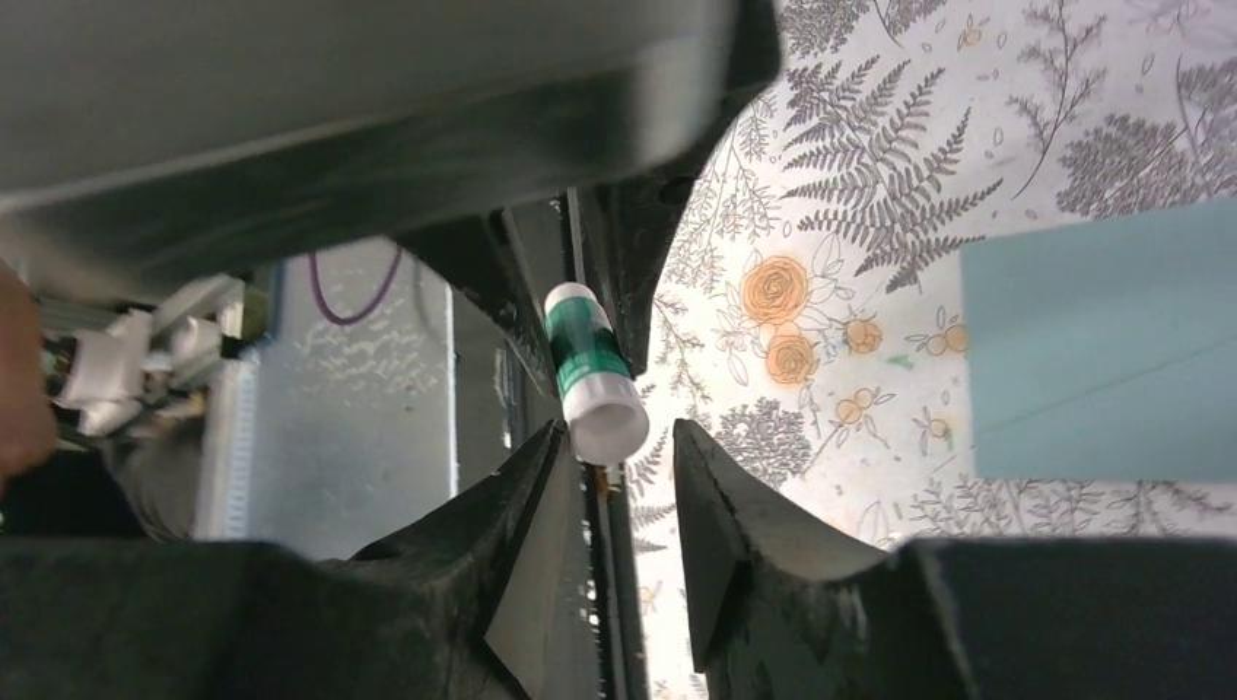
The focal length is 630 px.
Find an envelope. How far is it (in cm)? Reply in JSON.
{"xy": [1102, 298], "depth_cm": 26.1}
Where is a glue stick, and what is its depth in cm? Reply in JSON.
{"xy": [603, 407], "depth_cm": 14.9}
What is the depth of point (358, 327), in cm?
60.1
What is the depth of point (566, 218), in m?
0.450
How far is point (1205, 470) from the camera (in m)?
0.232
